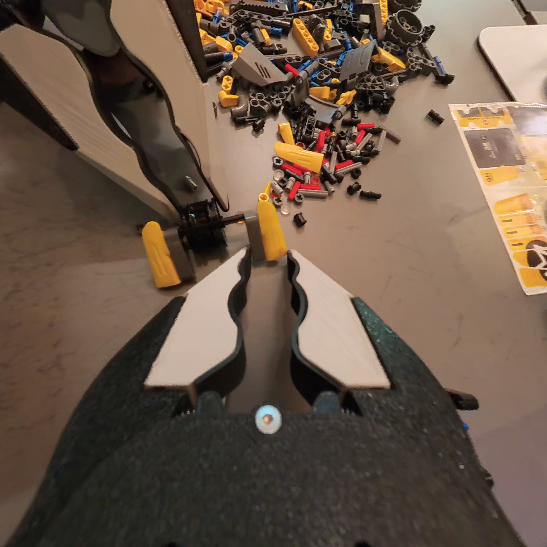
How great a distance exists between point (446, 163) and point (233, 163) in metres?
0.193

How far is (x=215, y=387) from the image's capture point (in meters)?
0.067

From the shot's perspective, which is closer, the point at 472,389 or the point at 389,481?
the point at 389,481

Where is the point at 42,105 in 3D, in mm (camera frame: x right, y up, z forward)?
(-101, 74, 101)

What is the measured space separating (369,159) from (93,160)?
0.190m

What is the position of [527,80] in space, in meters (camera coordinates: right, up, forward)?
(0.281, 0.213, 0.254)

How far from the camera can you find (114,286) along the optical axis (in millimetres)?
142

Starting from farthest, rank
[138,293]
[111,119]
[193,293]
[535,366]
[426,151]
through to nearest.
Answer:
1. [426,151]
2. [535,366]
3. [138,293]
4. [111,119]
5. [193,293]

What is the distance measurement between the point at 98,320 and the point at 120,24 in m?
0.144

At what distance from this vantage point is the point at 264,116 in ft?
0.623

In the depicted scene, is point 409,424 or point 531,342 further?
point 531,342

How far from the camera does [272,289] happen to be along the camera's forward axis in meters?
0.157

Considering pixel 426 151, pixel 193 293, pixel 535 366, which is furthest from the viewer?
pixel 426 151

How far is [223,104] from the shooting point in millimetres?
184

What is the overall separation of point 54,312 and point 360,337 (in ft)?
0.546

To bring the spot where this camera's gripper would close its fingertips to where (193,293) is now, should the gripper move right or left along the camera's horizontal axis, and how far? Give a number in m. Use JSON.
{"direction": "left", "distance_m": 0.034}

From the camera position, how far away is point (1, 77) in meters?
0.094

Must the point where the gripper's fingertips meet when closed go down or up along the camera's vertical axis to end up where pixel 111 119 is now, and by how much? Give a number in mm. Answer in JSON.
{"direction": "up", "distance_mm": 65}

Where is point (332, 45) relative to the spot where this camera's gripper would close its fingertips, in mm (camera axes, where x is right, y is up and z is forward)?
(55, 198, 61)

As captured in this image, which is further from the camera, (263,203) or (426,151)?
(426,151)

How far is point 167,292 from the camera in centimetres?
14.6

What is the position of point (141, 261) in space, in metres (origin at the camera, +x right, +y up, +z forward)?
(-0.085, 0.008, 0.149)

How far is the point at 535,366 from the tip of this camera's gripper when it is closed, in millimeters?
214

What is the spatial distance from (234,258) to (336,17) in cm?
27.8

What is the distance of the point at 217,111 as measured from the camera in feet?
0.614

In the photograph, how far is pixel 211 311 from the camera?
0.087 meters

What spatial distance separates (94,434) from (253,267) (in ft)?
0.385
